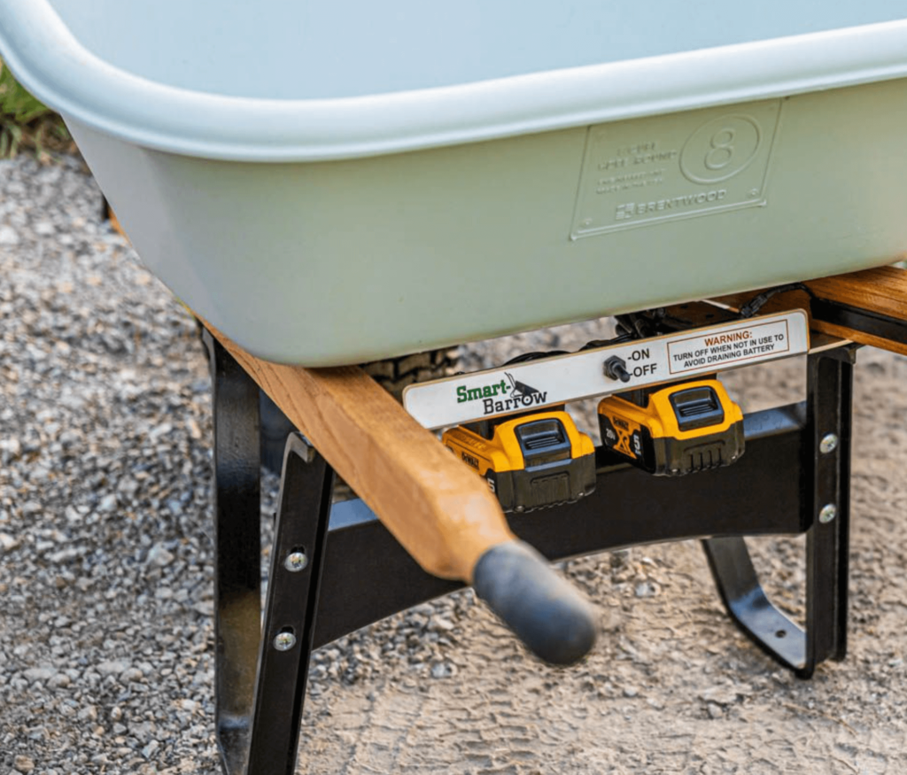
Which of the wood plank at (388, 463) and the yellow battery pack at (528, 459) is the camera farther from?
yellow battery pack
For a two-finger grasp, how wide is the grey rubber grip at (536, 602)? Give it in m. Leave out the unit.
0.04
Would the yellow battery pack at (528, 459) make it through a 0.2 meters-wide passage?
Yes.
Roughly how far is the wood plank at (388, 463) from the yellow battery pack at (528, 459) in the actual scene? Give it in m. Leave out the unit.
0.23
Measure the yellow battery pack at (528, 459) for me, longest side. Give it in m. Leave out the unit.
0.12
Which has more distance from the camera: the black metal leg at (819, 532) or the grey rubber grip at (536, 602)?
black metal leg
